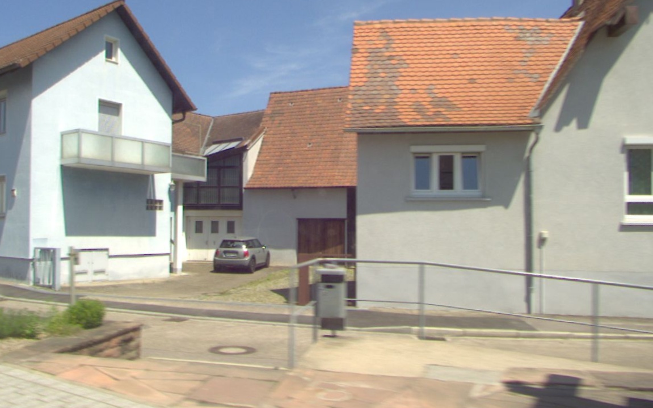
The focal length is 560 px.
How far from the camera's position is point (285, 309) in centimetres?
1276

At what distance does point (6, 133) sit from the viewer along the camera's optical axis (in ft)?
55.6

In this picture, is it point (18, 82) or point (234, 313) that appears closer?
point (234, 313)

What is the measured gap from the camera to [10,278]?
1668cm

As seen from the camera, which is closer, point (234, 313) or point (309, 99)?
point (234, 313)

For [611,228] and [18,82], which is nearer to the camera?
[611,228]

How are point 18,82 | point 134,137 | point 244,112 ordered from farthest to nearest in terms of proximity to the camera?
1. point 244,112
2. point 134,137
3. point 18,82

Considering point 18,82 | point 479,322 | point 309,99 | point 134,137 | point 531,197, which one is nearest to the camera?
point 479,322

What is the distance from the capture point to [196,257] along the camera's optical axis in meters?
28.3

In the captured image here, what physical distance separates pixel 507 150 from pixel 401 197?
8.45ft

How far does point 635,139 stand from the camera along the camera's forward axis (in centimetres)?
1300

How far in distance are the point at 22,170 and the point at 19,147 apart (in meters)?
0.76

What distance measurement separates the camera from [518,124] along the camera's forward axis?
12.8 metres

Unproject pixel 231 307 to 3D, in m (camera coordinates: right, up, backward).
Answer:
(-2.26, -2.34, -12.98)

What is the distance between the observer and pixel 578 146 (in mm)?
13114

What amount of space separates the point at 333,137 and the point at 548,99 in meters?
15.7

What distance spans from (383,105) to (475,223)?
3453mm

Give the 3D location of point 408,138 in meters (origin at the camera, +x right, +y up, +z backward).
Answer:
(1.88, 1.47, -13.34)

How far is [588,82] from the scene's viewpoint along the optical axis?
43.5 feet

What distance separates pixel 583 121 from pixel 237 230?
18529 millimetres

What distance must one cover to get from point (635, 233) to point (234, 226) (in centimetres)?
1912

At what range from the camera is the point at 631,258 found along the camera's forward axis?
12.9 m

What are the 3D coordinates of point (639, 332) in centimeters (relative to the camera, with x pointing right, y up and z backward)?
(608, -242, -1151)
